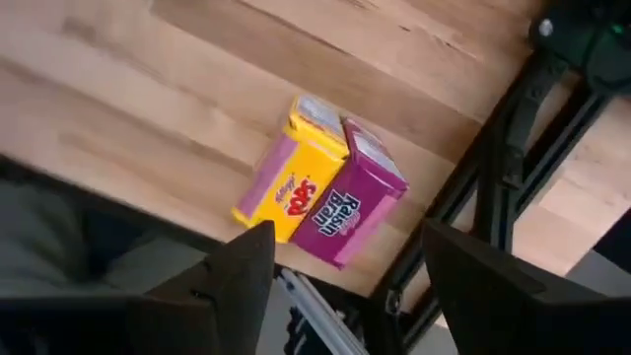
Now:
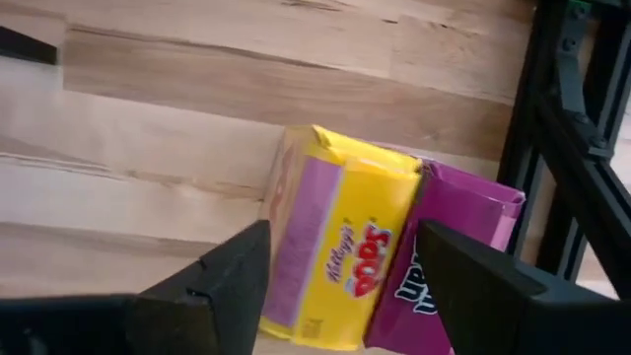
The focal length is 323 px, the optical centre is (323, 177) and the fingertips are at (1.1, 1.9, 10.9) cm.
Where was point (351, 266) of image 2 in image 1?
[289, 198]
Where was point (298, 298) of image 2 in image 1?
[257, 205]
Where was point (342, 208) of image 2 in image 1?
[292, 165]
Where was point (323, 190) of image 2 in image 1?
[285, 152]
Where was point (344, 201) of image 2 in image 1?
[294, 162]
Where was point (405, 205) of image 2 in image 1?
[332, 174]
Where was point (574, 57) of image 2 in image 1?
[537, 103]
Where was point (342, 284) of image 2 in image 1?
[282, 205]
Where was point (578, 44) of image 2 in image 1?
[544, 94]
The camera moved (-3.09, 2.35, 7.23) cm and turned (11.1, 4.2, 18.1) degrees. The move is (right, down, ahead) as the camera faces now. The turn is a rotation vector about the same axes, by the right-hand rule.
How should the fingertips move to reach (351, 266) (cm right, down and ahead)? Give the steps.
Same point in image 1: (289, 198)
Lens distortion: small
Corrected for the turn = (289, 198) rotated by (-11.1, -4.2, -18.1) degrees = (282, 276)
Disparity in x = 282 − 351 = -69 px
Pixels from centre = 282 − 323 = -41 px
Depth = (focal length × move right − pixels from centre × move ahead) ÷ disparity = (323 × (-3.09) − (-41) × 7.23) ÷ (-69) = (-998.07 − (-296.43)) ÷ (-69) = -701.64 ÷ (-69) = 10.2 cm
Right of the camera = (x − centre x) × depth ÷ focal length = (351 − 323) × 10.2 ÷ 323 = 0.9 cm
Down from the camera = (y − centre y) × depth ÷ focal length = (266 − 177) × 10.2 ÷ 323 = 2.8 cm
From the fingertips = (right, down, depth) − fingertips = (0.9, 2.8, 10.2) − (1.1, 1.9, 10.9) = (-0.2, 0.9, -0.7) cm
Would the fingertips close on that exact spot? yes
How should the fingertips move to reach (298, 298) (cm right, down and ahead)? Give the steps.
Same point in image 1: (257, 205)
Lens distortion: small
Corrected for the turn = (257, 205) rotated by (-11.1, -4.2, -18.1) degrees = (252, 295)
Disparity in x = 252 − 298 = -46 px
Pixels from centre = 252 − 323 = -71 px
Depth = (focal length × move right − pixels from centre × move ahead) ÷ disparity = (323 × (-3.09) − (-71) × 7.23) ÷ (-46) = (-998.07 − (-513.33)) ÷ (-46) = -484.74 ÷ (-46) = 10.5 cm
Right of the camera = (x − centre x) × depth ÷ focal length = (298 − 323) × 10.5 ÷ 323 = -0.8 cm
Down from the camera = (y − centre y) × depth ÷ focal length = (298 − 177) × 10.5 ÷ 323 = 3.9 cm
From the fingertips = (right, down, depth) − fingertips = (-0.8, 3.9, 10.5) − (1.1, 1.9, 10.9) = (-1.9, 2.0, -0.4) cm
Would the fingertips close on that exact spot? no
